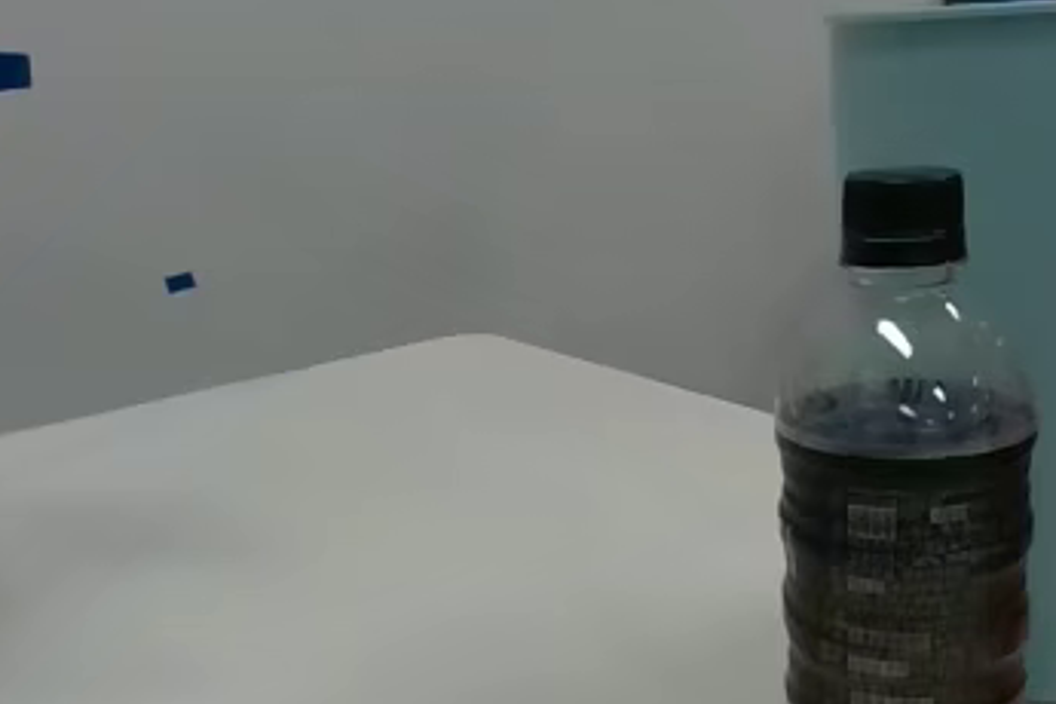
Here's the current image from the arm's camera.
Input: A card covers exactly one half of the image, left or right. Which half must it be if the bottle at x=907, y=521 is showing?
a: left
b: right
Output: a: left
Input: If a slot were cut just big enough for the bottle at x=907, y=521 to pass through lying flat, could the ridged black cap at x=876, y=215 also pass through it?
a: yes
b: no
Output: a: yes
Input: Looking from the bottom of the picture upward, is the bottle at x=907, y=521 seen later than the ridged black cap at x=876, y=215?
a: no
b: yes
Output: a: no
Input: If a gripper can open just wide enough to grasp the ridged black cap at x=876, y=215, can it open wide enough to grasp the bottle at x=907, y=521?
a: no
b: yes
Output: a: no
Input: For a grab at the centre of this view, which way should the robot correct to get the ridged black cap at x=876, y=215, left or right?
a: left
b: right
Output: b: right
